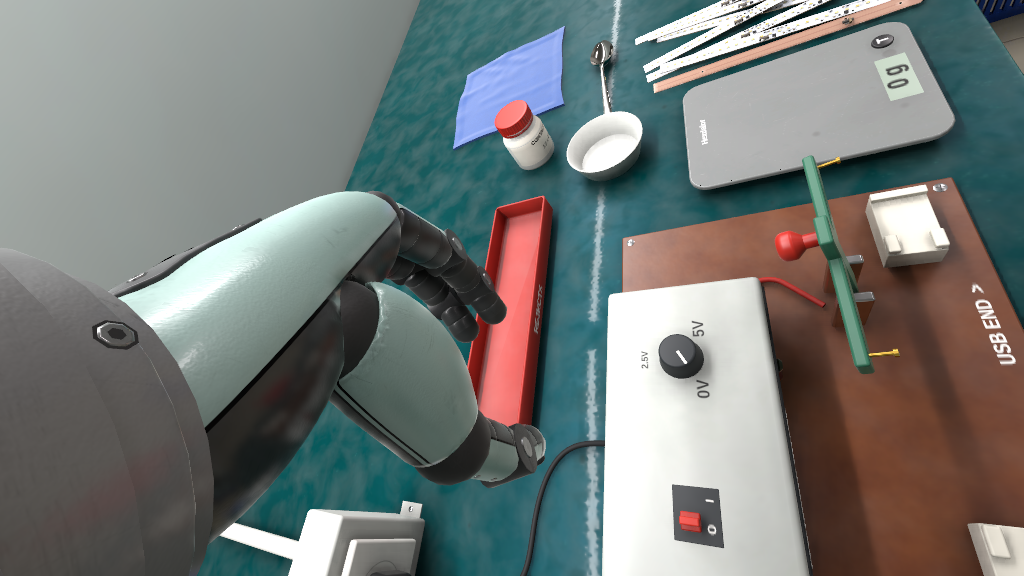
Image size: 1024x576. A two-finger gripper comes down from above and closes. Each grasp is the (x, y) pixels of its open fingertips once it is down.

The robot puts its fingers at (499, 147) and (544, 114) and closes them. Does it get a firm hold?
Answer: Yes

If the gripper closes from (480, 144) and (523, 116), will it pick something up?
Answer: No

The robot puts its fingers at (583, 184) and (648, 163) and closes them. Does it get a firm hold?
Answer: Yes

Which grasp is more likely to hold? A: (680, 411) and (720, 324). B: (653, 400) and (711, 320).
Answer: B

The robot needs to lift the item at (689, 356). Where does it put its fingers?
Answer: [[650, 372], [714, 343]]

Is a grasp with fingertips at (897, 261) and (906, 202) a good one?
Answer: No

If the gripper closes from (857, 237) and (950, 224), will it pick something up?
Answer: Yes

